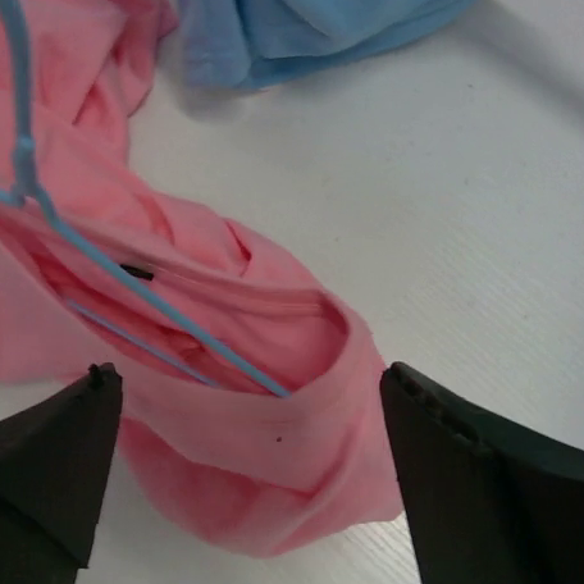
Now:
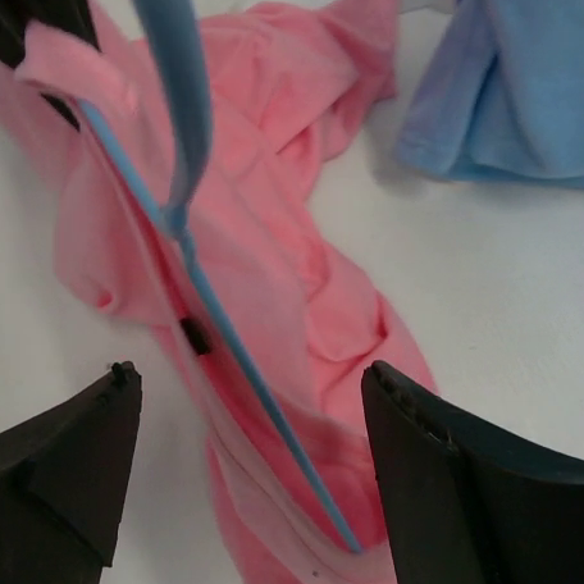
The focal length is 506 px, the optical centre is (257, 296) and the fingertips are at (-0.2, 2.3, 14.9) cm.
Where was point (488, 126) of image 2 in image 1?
[259, 15]
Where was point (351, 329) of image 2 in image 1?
[217, 264]
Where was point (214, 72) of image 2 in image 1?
out of view
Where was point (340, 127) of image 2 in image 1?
[131, 76]
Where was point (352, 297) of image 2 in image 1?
[203, 234]
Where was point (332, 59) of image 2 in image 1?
[91, 7]
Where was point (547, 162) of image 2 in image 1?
[328, 31]
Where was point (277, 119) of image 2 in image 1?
[58, 88]
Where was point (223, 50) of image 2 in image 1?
out of view
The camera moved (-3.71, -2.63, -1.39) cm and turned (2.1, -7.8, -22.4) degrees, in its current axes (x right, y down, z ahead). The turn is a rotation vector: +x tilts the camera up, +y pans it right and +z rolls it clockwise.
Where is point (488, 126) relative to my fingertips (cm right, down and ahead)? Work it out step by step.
Match in image 1: (259, 15)
Lens distortion: small
Without the rotation = (259, 15) rotated by (-2.1, 7.8, 22.4) degrees = (430, 67)
Shift in y = 67 - 126 = -59 px
Pixels from centre = 67 - 296 = -229 px
Depth = (focal length * move down - pixels from centre * move ahead) / shift = (506 * (-2.63) - (-229) * (-1.39)) / (-59) = (-1330.78 - 318.31) / (-59) = -1649.09 / (-59) = 28.0 cm
Right of the camera: about 13.0 cm
Down from the camera: about -9.6 cm
Offset = (right, down, depth) - fingertips = (13.0, -9.6, 28.0) - (-0.2, 2.3, 14.9) = (13.2, -11.9, 13.1) cm
Would the fingertips close on that exact spot? no
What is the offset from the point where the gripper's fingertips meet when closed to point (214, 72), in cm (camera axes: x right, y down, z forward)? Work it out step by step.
Match in image 1: out of view, so can't triangulate
Estimated depth: about 33.1 cm
Right of the camera = (x - centre x) * depth / focal length = (214 - 257) * 33.1 / 506 = -2.8 cm
Down from the camera = (y - centre y) * depth / focal length = (72 - 296) * 33.1 / 506 = -14.7 cm
Offset = (right, down, depth) - fingertips = (-2.8, -14.7, 33.1) - (-0.2, 2.3, 14.9) = (-2.6, -17.0, 18.2) cm
Would the fingertips close on that exact spot? no
